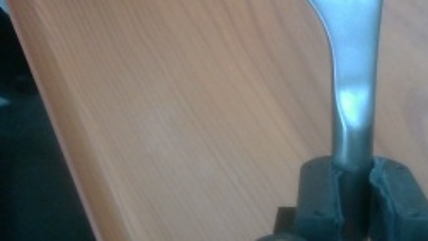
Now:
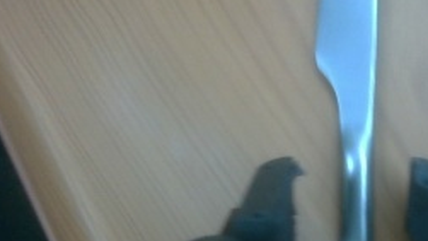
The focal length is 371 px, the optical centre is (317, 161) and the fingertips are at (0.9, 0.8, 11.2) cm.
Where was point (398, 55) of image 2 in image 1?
[389, 85]
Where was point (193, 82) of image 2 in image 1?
[218, 109]
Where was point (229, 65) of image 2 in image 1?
[247, 94]
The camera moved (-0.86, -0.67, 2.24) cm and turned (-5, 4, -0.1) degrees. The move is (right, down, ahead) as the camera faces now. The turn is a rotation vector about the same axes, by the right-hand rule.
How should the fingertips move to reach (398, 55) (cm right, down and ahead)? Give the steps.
Same point in image 1: (389, 85)
Lens distortion: small
Without the rotation = (389, 85) rotated by (5, -4, 0.1) degrees = (364, 52)
Disparity in x = 364 - 398 = -34 px
Pixels from centre = 364 - 317 = 47 px
Depth = (focal length * move right - pixels from centre * move ahead) / disparity = (371 * (-0.86) - 47 * 2.24) / (-34) = (-319.06 - 105.28) / (-34) = -424.34 / (-34) = 12.5 cm
Right of the camera = (x - centre x) * depth / focal length = (398 - 317) * 12.5 / 371 = 2.7 cm
Down from the camera = (y - centre y) * depth / focal length = (55 - 161) * 12.5 / 371 = -3.6 cm
Offset = (right, down, depth) - fingertips = (2.7, -3.6, 12.5) - (0.9, 0.8, 11.2) = (1.8, -4.4, 1.3) cm
If I closed now, would that point be between the fingertips? no
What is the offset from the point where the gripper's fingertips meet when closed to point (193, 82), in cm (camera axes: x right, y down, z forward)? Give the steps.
Same point in image 1: (218, 109)
Lens distortion: small
Without the rotation = (218, 109) rotated by (5, -4, 0.1) degrees = (188, 74)
Disparity in y = 74 - 82 = -8 px, too small to triangulate
Estimated depth ≈ 14.1 cm
Right of the camera = (x - centre x) * depth / focal length = (193 - 317) * 14.1 / 371 = -4.7 cm
Down from the camera = (y - centre y) * depth / focal length = (82 - 161) * 14.1 / 371 = -3.0 cm
Offset = (right, down, depth) - fingertips = (-4.7, -3.0, 14.1) - (0.9, 0.8, 11.2) = (-5.6, -3.8, 2.9) cm
If I closed now, would that point be between the fingertips? no
